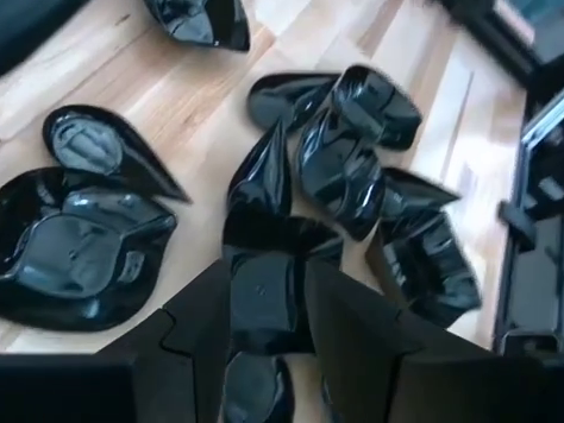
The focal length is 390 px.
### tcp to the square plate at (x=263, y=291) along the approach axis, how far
12.4 centimetres more.

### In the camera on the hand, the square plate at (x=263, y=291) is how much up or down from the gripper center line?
Nudge it 8.0 centimetres down.

